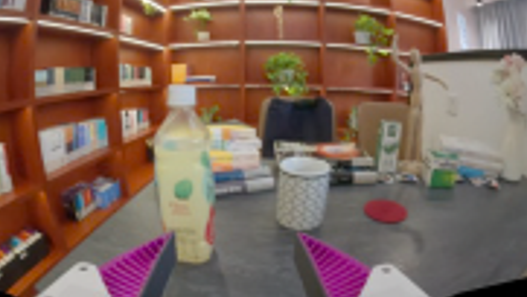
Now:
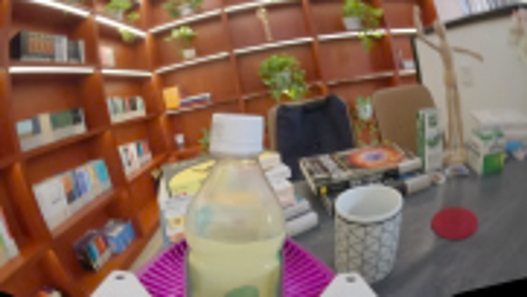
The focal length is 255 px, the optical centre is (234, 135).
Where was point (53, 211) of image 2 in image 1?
[52, 157]
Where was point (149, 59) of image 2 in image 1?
[165, 34]
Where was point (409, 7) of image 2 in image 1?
[421, 33]
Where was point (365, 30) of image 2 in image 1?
[372, 46]
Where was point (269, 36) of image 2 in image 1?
[281, 34]
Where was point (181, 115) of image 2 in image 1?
hidden
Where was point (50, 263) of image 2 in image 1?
[39, 205]
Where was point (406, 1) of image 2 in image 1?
[420, 27]
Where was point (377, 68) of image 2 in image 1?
[377, 84]
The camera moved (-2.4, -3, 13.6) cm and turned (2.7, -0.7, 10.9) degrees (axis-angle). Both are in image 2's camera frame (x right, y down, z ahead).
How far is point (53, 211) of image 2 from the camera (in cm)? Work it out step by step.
Same point in image 1: (52, 157)
Lens distortion: too large to triangulate
Estimated depth ≈ 111.6 cm
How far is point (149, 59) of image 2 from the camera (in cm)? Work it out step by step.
Same point in image 1: (165, 34)
Lens distortion: too large to triangulate
Estimated depth ≈ 246.1 cm
